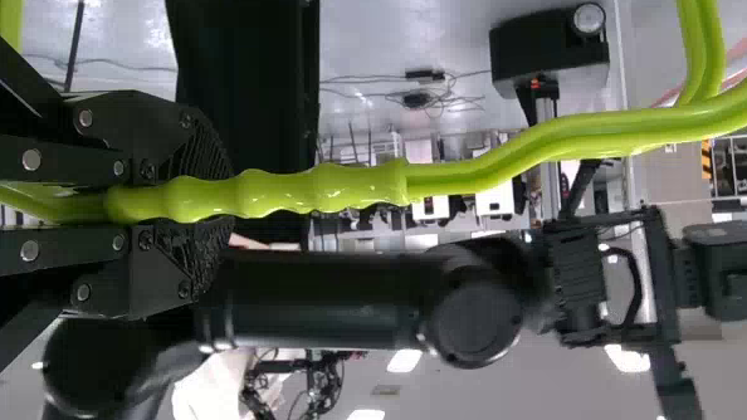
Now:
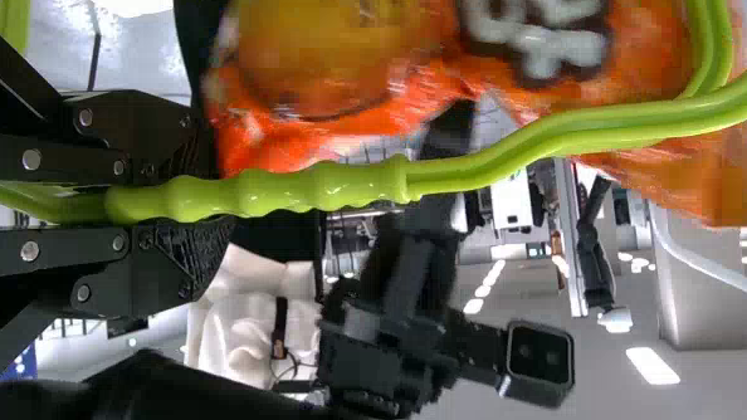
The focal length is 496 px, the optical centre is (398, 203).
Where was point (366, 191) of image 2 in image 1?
moved
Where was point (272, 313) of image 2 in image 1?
hidden
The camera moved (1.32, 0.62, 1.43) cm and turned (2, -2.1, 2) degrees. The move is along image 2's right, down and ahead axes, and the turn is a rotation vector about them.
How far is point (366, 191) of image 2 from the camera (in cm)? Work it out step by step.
Same point in image 1: it moved, so can't triangulate
Depth ≈ 14.3 cm
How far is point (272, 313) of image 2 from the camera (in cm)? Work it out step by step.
Same point in image 1: hidden, so can't triangulate
Depth ≈ 124.3 cm
